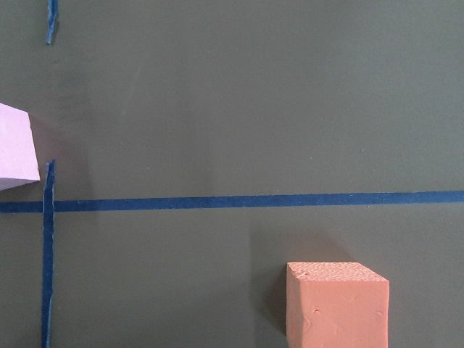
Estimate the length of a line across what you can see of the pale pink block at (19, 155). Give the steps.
Real size ≈ 6.4 cm
Edges: (19, 110), (19, 185)
Size in pixels = 185 − 110 = 75 px
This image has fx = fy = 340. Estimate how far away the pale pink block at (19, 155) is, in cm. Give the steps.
Distance = focal length × real size ÷ size in pixels = 340 × 6.4 ÷ 75 = 29.0 cm
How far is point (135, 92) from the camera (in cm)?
29.7
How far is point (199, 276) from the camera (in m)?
0.285
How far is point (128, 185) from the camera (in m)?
0.292
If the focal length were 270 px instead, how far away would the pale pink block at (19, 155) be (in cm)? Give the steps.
Distance = focal length × real size ÷ size in pixels = 270 × 6.4 ÷ 75 = 23.0 cm
